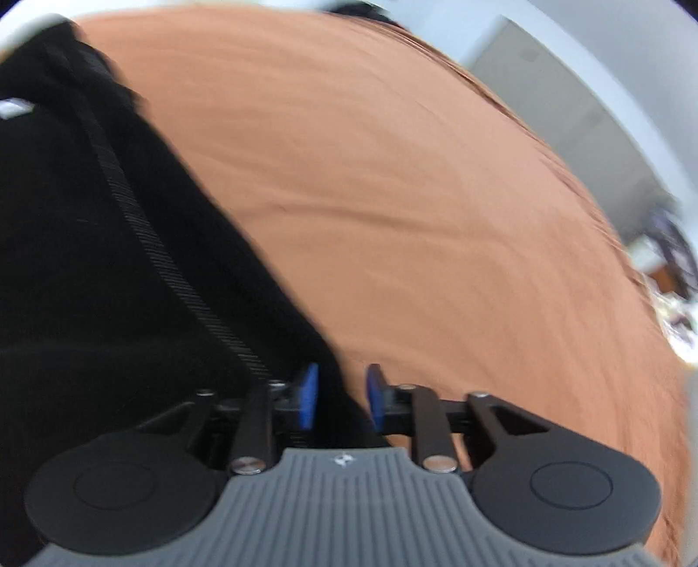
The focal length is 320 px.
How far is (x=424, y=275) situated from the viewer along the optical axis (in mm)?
262

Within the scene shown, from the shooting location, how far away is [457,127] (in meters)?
0.496

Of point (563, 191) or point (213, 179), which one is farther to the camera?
point (563, 191)

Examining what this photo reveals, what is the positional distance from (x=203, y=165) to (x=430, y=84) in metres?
0.585

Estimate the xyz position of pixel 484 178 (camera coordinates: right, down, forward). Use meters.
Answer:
(0.200, -0.173, 0.431)

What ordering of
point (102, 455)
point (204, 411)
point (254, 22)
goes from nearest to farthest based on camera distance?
point (102, 455) → point (204, 411) → point (254, 22)

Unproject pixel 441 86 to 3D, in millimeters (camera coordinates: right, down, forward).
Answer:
(213, -482, 618)

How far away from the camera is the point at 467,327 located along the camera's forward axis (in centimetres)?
25.5

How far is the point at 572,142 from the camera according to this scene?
213.3cm

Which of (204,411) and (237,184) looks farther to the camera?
(237,184)

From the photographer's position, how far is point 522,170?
0.555 meters

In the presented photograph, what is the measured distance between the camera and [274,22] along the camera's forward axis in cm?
44.8

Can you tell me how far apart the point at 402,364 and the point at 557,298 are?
286 mm

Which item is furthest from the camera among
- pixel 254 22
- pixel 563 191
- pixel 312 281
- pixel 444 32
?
pixel 444 32

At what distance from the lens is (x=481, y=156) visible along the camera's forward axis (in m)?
0.472

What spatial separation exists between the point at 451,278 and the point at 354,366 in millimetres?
132

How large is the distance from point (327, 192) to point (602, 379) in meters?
0.429

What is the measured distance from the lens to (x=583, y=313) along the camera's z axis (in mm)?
389

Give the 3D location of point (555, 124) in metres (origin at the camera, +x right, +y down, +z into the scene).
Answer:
(1.823, -1.514, 2.157)

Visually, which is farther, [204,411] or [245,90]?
[245,90]

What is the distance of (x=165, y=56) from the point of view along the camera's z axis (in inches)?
10.63

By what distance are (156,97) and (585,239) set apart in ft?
2.585

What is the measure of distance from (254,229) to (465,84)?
891 mm
